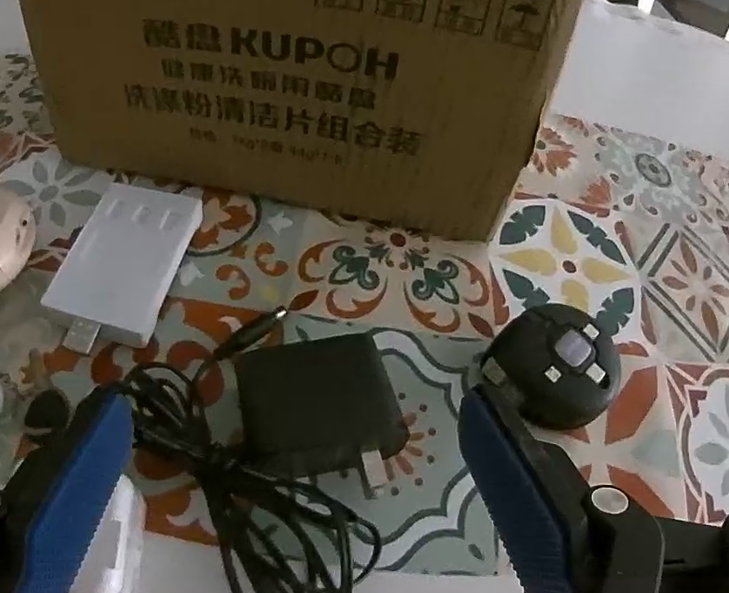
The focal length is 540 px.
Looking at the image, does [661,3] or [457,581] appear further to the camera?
[661,3]

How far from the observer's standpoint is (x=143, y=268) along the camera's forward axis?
209 mm

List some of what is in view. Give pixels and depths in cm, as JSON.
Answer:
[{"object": "black adapter", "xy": [321, 406], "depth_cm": 17.5}, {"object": "cardboard box", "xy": [286, 60], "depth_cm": 19.1}]

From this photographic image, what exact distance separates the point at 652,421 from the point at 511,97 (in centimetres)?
15.5

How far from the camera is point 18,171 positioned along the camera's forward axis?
0.25 metres

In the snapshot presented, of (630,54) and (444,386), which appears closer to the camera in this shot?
(444,386)

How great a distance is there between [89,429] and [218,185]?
0.609ft

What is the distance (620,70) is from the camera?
0.41 meters

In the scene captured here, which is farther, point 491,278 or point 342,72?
point 491,278

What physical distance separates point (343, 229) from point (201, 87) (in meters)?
0.10

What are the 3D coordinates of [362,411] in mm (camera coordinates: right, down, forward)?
(0, 38, 176)

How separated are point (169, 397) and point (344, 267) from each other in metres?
0.10

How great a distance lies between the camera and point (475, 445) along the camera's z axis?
11.1 centimetres

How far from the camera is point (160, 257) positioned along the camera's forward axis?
8.42 inches

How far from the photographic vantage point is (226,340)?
0.679 ft

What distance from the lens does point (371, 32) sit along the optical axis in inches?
6.95

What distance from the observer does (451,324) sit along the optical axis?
234 millimetres

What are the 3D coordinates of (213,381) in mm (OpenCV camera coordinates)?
(-58, 34, 202)
